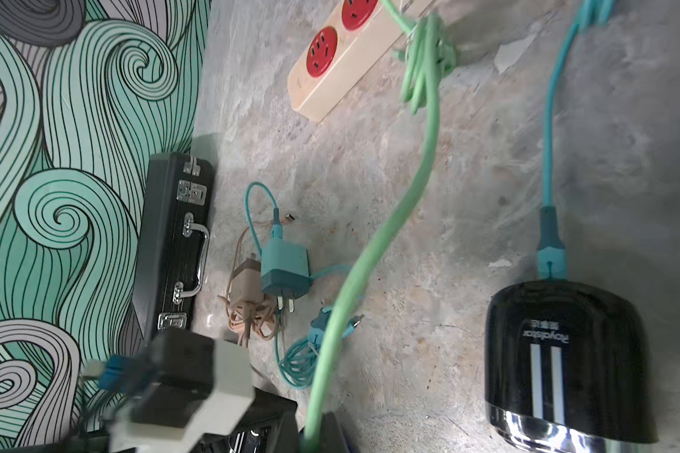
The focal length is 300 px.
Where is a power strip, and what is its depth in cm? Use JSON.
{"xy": [359, 33], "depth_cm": 22.7}
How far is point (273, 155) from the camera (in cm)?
35.6
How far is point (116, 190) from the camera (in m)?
0.583
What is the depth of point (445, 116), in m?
0.199
